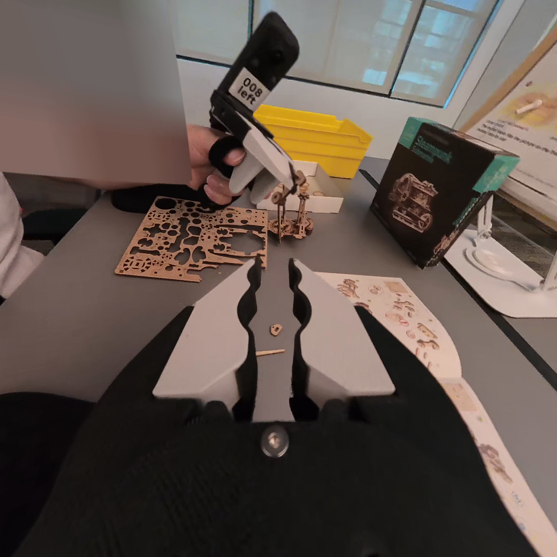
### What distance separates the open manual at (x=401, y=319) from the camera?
About 11.0 in.

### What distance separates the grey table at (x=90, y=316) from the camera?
About 9.4 in.

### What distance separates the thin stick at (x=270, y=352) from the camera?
About 9.3 in.

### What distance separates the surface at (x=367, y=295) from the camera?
About 12.2 in.

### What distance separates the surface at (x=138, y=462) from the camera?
About 1.8 in.

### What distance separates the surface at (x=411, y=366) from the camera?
About 2.8 in.

